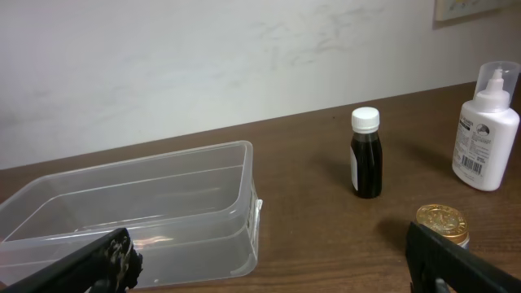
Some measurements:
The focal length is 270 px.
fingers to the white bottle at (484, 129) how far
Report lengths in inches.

12.0 in

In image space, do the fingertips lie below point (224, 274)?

No

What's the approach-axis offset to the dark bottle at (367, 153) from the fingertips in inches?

8.1 in

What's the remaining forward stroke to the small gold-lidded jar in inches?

4.1 in

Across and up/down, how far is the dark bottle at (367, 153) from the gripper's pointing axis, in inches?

Right by 5.0 in, then down by 2.6 in

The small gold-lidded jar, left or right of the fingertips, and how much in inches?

Right by 6.2 in

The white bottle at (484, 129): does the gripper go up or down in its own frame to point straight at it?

Down

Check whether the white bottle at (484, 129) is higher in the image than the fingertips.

Yes

